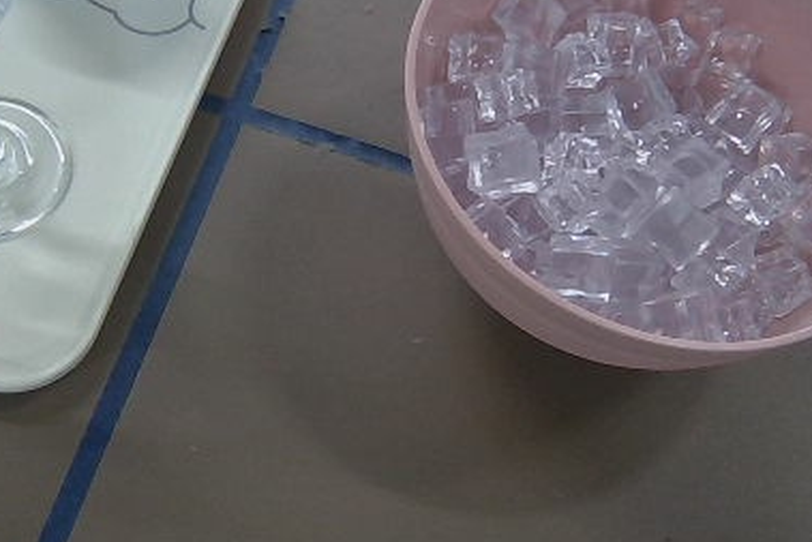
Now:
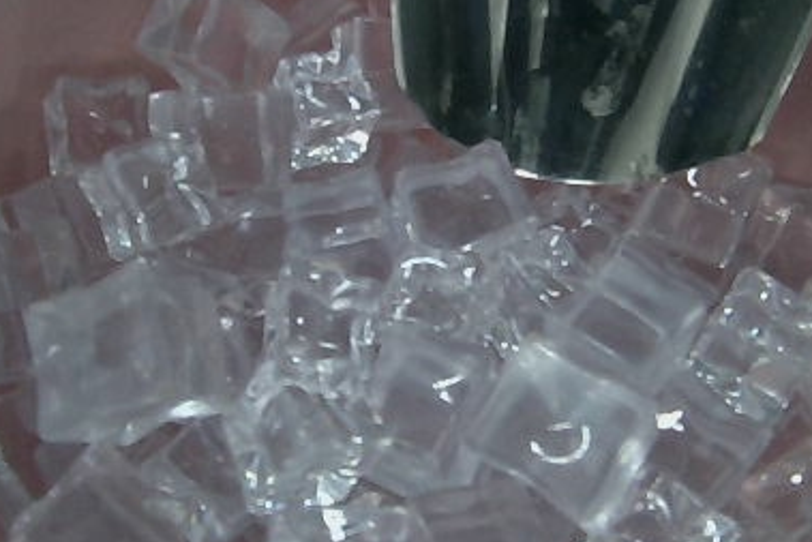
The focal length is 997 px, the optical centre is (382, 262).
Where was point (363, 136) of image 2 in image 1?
[597, 76]
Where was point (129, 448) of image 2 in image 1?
[498, 200]
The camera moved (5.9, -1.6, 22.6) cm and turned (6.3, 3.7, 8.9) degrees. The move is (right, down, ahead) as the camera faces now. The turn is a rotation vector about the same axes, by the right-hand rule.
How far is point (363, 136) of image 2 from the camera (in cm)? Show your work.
In image 1: (597, 76)
Lens distortion: small
With the camera's turn undone = (597, 76) rotated by (-6.3, -3.7, -8.9) degrees = (506, 163)
Parallax in x = 506 - 363 = 143 px
Pixels from centre = 506 - 382 = 124 px
Depth = (focal length * move right - pixels from centre * move ahead) / parallax = (997 * 5.9 - 124 * 22.6) / 143 = (5882.3 - 2802.4) / 143 = 3079.9 / 143 = 21.5 cm
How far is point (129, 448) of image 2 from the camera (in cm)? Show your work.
In image 1: (498, 200)
Lens distortion: small
With the camera's turn undone = (498, 200) rotated by (-6.3, -3.7, -8.9) degrees = (431, 297)
Parallax in x = 431 - 129 = 302 px
Pixels from centre = 431 - 382 = 49 px
Depth = (focal length * move right - pixels from centre * move ahead) / parallax = (997 * 5.9 - 49 * 22.6) / 302 = (5882.3 - 1107.4) / 302 = 4774.9 / 302 = 15.8 cm
